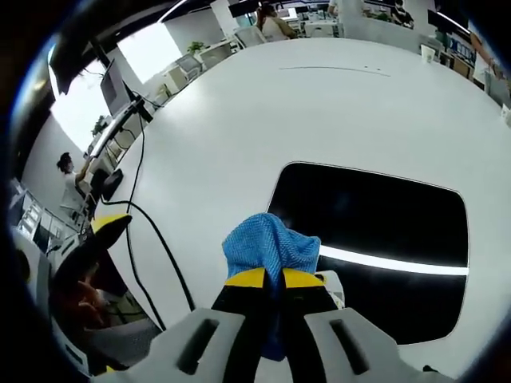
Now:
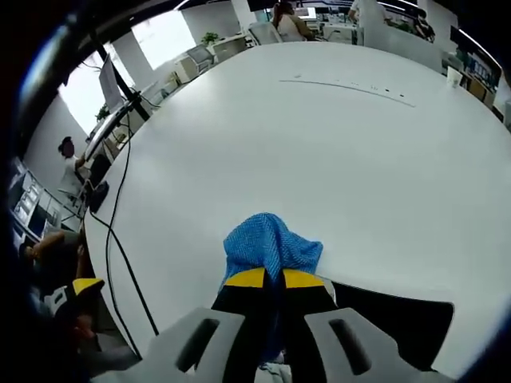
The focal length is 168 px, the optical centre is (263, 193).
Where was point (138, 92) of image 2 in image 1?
[141, 96]
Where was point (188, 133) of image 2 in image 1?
[202, 114]
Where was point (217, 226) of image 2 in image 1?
[247, 163]
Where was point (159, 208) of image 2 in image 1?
[184, 169]
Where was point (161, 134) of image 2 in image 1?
[173, 122]
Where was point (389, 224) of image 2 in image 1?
[384, 143]
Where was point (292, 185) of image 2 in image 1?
[304, 127]
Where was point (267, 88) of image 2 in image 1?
[266, 75]
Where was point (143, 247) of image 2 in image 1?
[169, 205]
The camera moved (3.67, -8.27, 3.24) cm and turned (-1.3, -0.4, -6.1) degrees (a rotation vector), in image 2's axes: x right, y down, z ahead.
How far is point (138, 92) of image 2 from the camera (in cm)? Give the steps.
Match in image 1: (141, 96)
Lens distortion: too large to triangulate
Depth ≈ 52.2 cm
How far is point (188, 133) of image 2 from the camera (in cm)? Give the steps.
Match in image 1: (202, 114)
Lens distortion: too large to triangulate
Depth ≈ 31.0 cm
